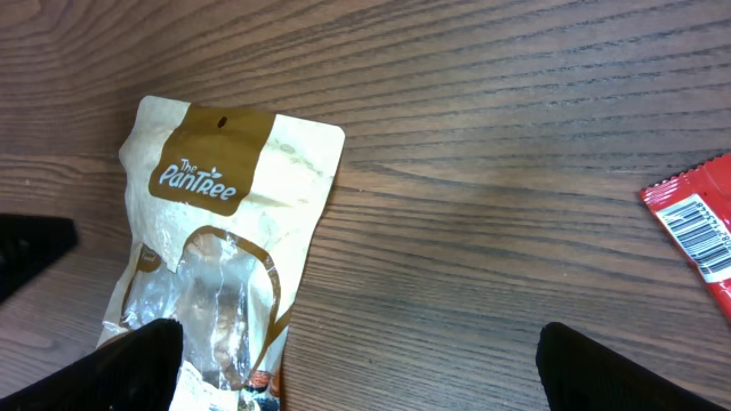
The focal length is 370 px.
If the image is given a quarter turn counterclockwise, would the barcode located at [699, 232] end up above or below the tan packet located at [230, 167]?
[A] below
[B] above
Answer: [B] above
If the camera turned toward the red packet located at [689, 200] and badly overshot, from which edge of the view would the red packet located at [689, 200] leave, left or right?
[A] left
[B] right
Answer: [A] left
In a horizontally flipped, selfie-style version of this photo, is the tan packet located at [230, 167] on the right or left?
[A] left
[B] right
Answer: [B] right
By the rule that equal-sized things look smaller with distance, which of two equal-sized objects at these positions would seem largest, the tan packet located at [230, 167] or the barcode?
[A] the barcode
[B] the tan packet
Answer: [A] the barcode
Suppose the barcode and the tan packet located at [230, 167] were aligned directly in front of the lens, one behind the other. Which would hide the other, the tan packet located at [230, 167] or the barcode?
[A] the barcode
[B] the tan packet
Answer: [A] the barcode
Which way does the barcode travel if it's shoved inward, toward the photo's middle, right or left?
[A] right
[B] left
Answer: [B] left
